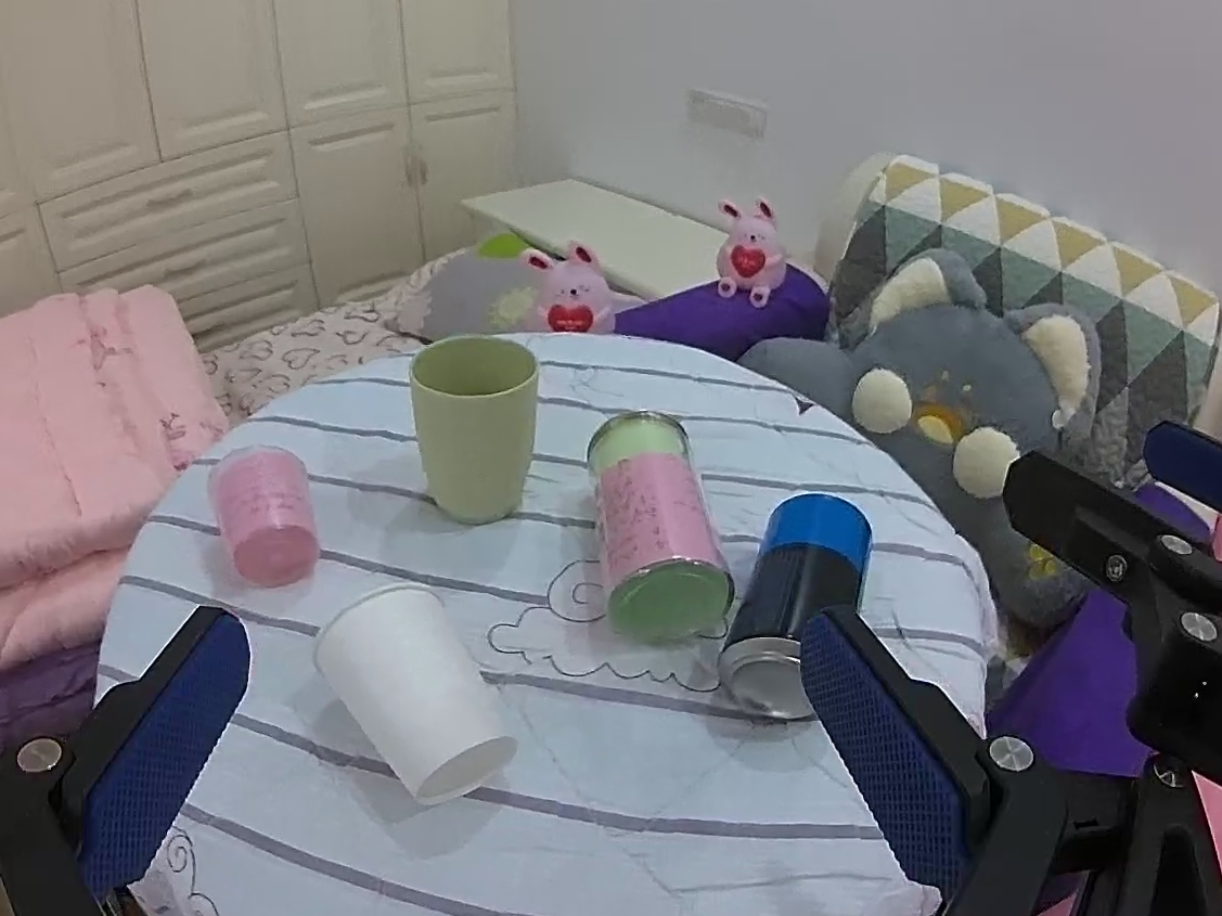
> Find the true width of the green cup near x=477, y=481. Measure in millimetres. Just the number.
71
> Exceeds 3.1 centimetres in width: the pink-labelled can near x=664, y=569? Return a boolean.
true
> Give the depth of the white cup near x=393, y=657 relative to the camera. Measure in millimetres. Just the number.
276
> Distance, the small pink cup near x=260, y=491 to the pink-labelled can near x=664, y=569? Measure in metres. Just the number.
0.24
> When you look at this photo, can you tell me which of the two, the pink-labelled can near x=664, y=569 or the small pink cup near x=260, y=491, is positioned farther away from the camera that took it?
small pink cup
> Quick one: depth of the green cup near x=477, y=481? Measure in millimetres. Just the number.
409
